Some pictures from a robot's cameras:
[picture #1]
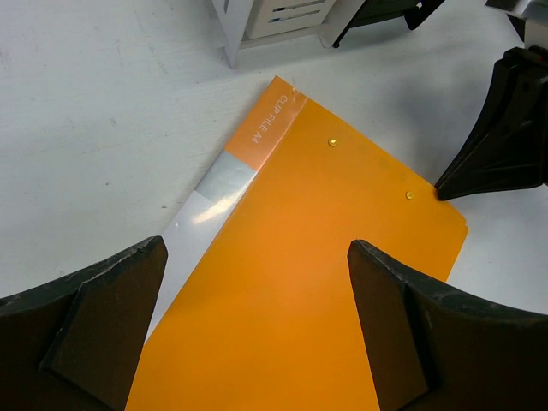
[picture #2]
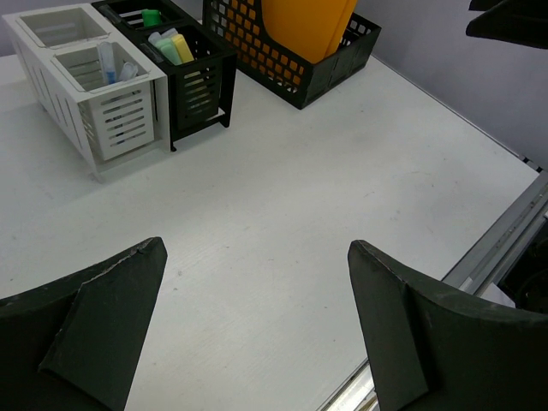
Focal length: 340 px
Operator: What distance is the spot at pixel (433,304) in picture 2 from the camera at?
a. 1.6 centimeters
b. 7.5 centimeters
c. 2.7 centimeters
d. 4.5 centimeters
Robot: b
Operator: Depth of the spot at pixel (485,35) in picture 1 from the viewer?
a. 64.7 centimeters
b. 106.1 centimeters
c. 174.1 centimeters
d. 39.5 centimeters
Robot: d
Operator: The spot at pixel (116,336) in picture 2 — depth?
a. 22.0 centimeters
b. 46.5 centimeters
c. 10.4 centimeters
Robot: c
